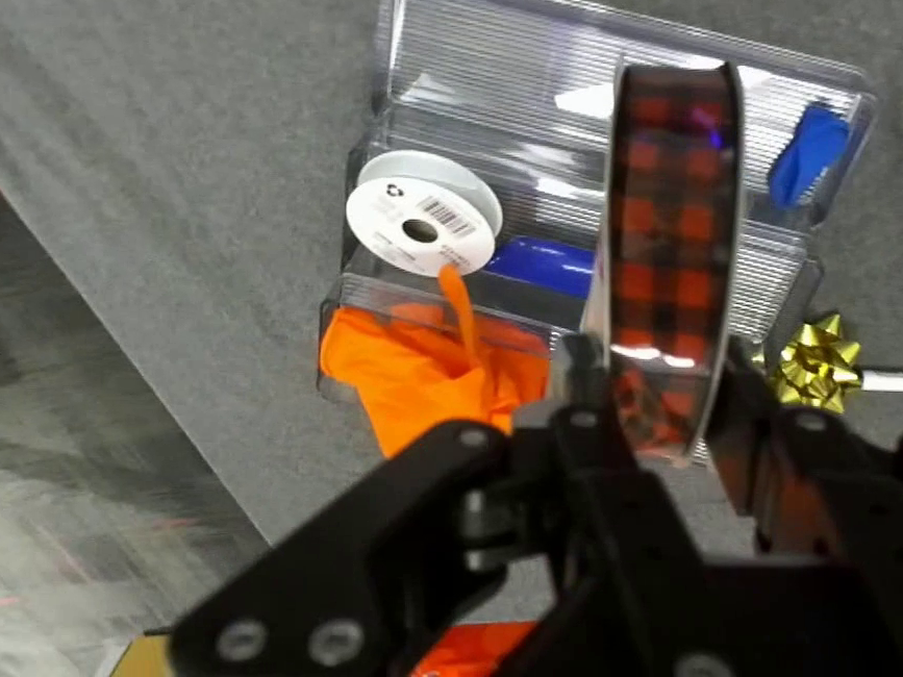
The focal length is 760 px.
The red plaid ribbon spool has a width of 2.5 cm.
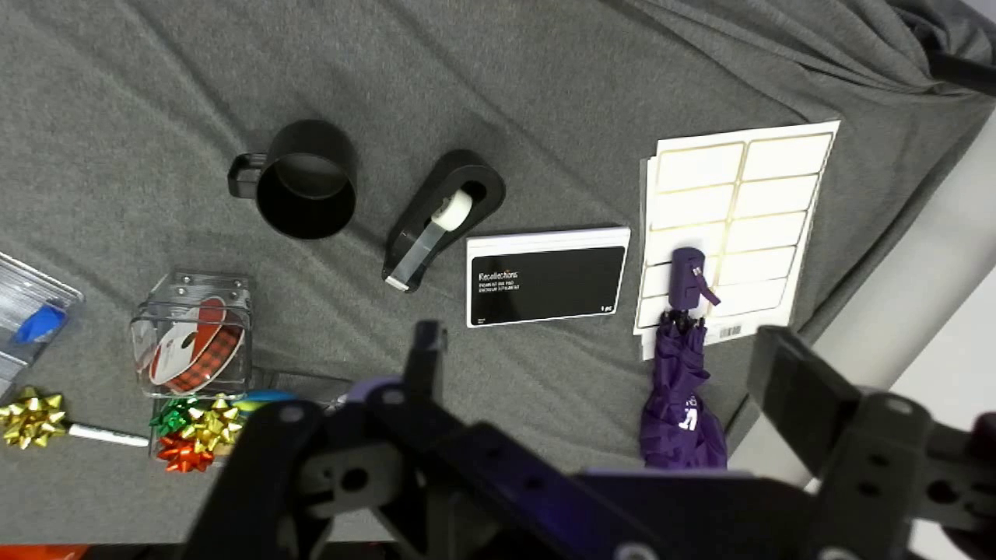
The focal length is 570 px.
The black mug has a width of 10.3 cm.
